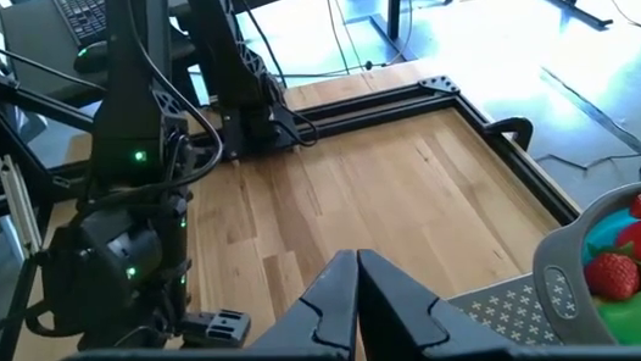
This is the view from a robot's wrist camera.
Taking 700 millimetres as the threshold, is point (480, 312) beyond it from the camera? nope
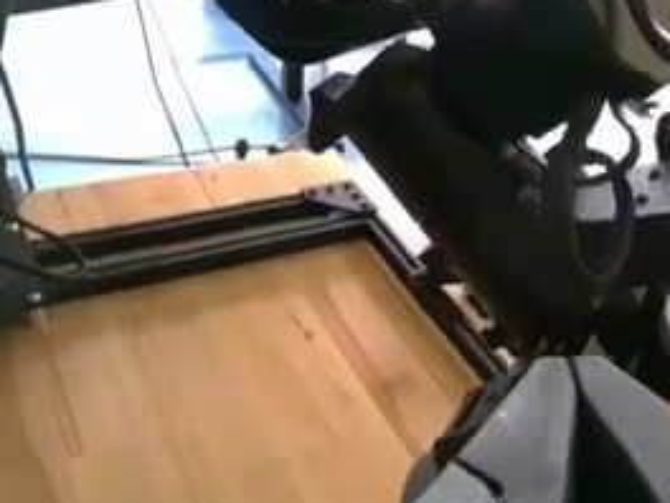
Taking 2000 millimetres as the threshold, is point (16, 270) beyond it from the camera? nope
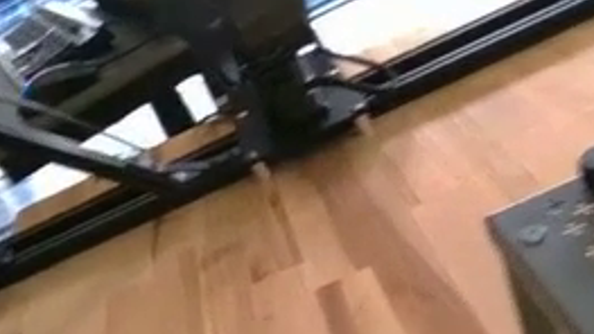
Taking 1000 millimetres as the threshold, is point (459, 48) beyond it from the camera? nope
